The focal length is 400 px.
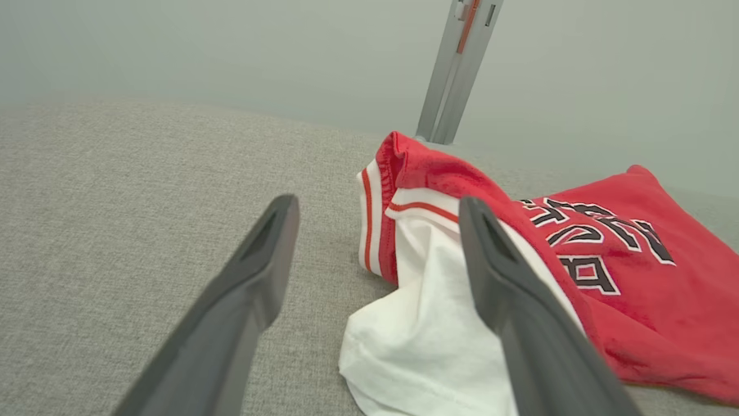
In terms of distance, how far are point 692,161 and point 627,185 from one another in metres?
0.636

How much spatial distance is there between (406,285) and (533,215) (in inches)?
4.89

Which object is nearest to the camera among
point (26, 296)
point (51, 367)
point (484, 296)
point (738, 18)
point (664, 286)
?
point (484, 296)

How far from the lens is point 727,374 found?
231 mm

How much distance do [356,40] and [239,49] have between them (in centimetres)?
20.8

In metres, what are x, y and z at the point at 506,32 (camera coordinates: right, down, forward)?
(0.238, -0.304, 0.671)

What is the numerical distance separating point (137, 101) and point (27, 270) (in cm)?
25.5

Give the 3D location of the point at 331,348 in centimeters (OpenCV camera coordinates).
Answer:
(-2.0, 7.4, 21.5)

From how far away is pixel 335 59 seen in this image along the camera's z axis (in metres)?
0.699

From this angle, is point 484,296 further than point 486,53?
No

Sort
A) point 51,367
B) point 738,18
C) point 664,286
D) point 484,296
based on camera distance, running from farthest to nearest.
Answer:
1. point 738,18
2. point 664,286
3. point 51,367
4. point 484,296

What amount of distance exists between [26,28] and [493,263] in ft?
2.957

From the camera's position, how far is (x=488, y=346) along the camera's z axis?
209 mm

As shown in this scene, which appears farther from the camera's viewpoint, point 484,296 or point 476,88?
point 476,88

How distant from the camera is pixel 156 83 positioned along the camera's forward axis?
2.340ft

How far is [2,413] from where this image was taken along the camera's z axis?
16.2 cm

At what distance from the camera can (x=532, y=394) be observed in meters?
0.066

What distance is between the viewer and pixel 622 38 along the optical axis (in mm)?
680

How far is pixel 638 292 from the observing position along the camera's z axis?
266 millimetres

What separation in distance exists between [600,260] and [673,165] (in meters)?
0.766

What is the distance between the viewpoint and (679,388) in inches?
9.36

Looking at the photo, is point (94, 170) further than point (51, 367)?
Yes

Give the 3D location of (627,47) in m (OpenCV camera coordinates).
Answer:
(0.460, -0.287, 0.689)
